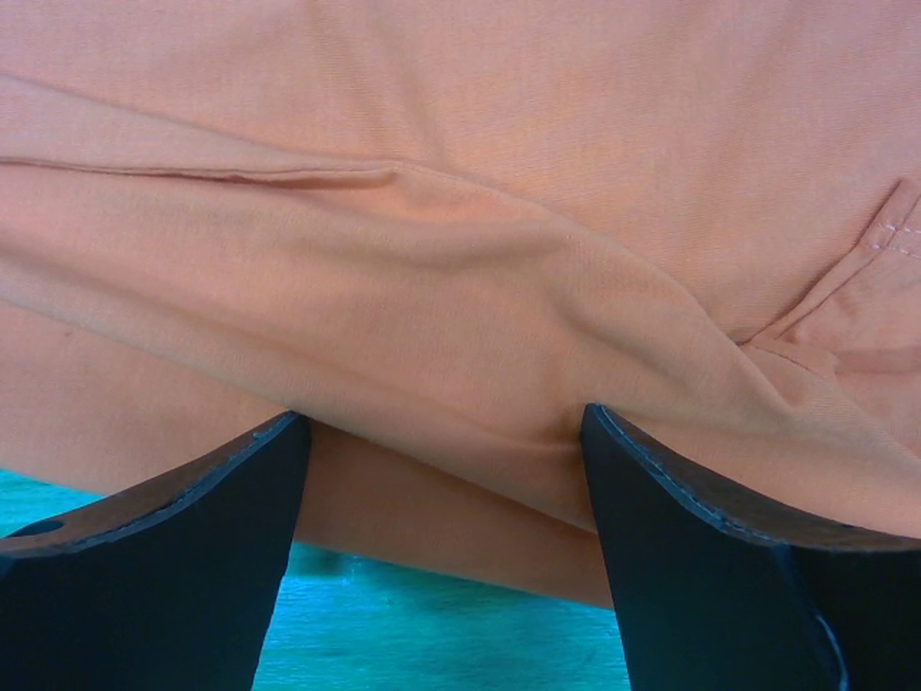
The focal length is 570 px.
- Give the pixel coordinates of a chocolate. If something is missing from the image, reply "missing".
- missing
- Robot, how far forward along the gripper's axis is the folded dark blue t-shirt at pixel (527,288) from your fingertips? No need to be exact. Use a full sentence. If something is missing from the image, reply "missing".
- missing
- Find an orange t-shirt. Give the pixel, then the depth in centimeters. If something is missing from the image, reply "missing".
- (461,218), 15 cm
